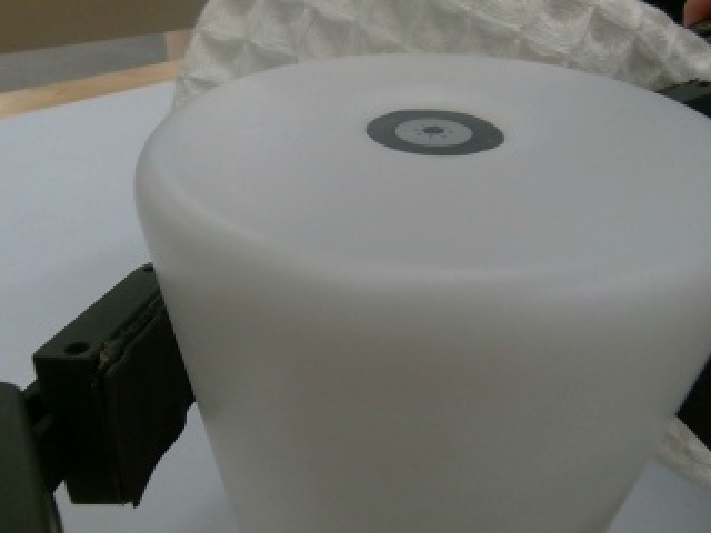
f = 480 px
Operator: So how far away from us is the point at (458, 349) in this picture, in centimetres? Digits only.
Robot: 4.8
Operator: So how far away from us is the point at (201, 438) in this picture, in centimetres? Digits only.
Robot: 17.4
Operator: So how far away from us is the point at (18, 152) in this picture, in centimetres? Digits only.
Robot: 30.5
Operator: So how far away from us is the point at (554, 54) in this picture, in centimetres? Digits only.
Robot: 11.4
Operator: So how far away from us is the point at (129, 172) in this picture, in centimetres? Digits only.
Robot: 30.0
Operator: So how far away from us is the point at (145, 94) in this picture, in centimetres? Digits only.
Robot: 38.8
